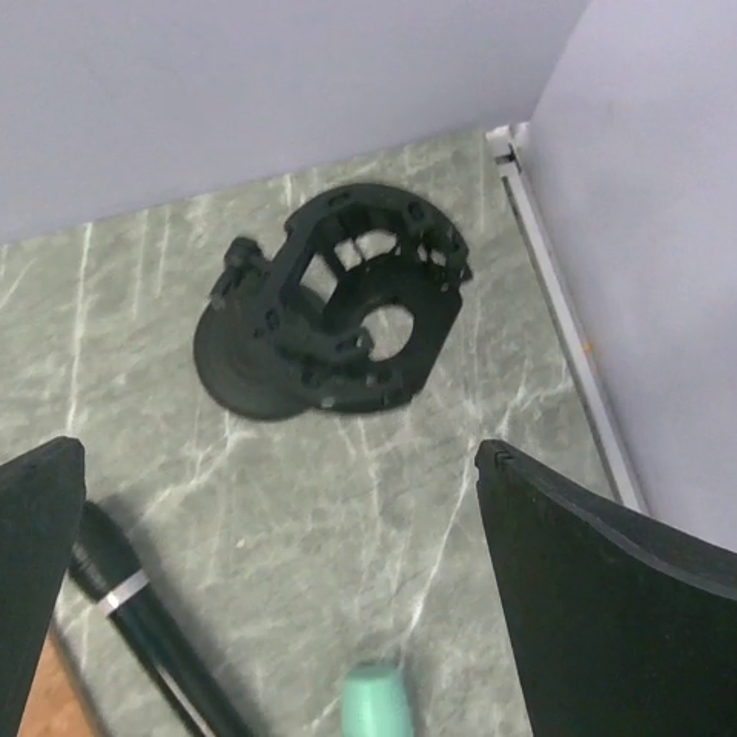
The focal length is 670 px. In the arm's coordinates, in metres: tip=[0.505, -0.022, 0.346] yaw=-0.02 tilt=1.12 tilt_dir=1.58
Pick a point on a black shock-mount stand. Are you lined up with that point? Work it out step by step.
Black shock-mount stand: pixel (283, 338)
Where the gripper would land, going straight down: (319, 506)
Error right in the picture ~ -0.010 m
Error up in the picture ~ 0.065 m
Picture right, in the arm's axes = (cos(yaw), sin(yaw)) = (cos(-0.02), sin(-0.02)) = (1.000, -0.020)
Picture up, in the arm's axes = (-sin(yaw), cos(yaw)) = (0.020, 1.000)
Move = error right * picture right + error up * picture up = -0.010 * (1.000, -0.020) + 0.065 * (0.020, 1.000) = (-0.009, 0.065) m
Target = tip + move = (0.505, -0.022) + (-0.009, 0.065) = (0.496, 0.043) m
Length of the move = sqrt((-0.009)**2 + 0.065**2) = 0.066 m
Lined up (within 0.02 m)? 0.066 >= 0.02, so no
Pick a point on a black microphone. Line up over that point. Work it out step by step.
Black microphone: pixel (106, 575)
Where the gripper would land, going straight down: (319, 506)
Error right in the picture ~ -0.138 m
Error up in the picture ~ -0.046 m
Picture right, in the arm's axes = (cos(yaw), sin(yaw)) = (cos(-0.02), sin(-0.02)) = (1.000, -0.020)
Picture up, in the arm's axes = (-sin(yaw), cos(yaw)) = (0.020, 1.000)
Move = error right * picture right + error up * picture up = -0.138 * (1.000, -0.020) + (-0.046) * (0.020, 1.000) = (-0.139, -0.043) m
Target = tip + move = (0.505, -0.022) + (-0.139, -0.043) = (0.366, -0.065) m
Length of the move = sqrt((-0.139)**2 + (-0.043)**2) = 0.145 m
Already lined up (within 0.02 m)? 0.145 >= 0.02, so no
